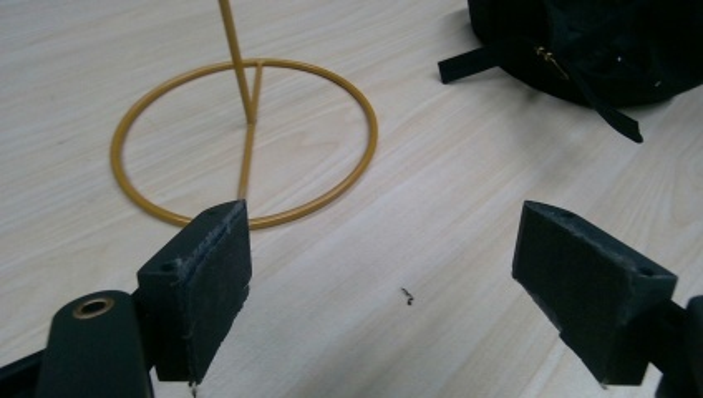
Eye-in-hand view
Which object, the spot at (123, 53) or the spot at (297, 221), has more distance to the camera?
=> the spot at (123, 53)
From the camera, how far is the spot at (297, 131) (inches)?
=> 9.1 in
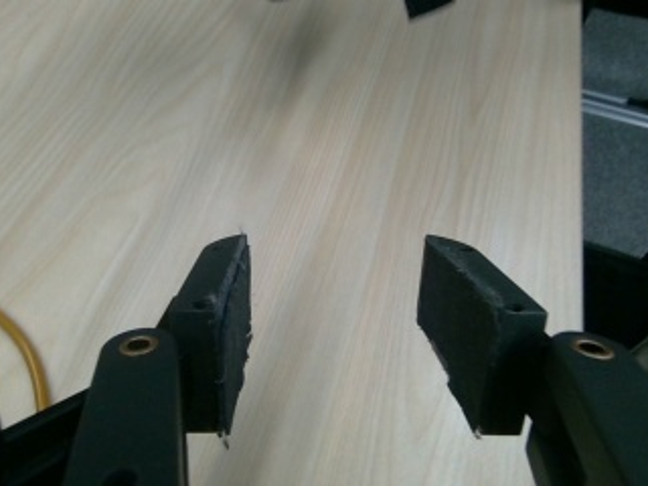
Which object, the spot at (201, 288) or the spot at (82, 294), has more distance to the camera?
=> the spot at (82, 294)
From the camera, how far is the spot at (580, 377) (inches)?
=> 2.5 in
